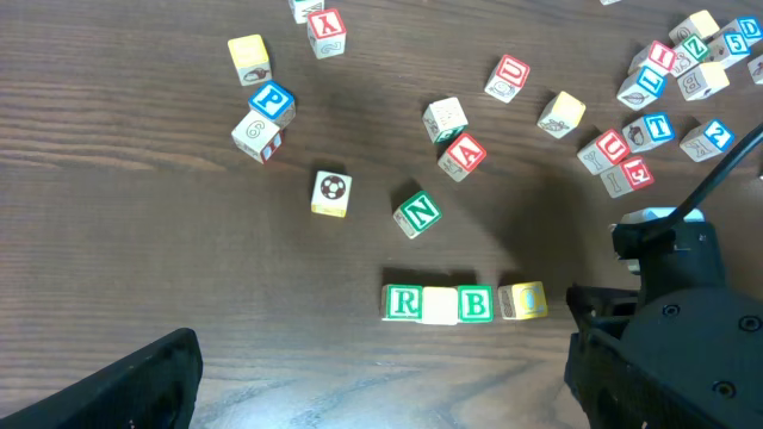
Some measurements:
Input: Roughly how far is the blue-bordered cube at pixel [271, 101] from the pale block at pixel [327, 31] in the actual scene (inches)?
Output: roughly 3.6 inches
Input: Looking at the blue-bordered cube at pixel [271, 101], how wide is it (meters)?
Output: roughly 0.037 meters
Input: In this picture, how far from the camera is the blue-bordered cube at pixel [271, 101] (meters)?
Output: roughly 0.338 meters
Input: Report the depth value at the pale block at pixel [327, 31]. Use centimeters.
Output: roughly 36.5 centimeters
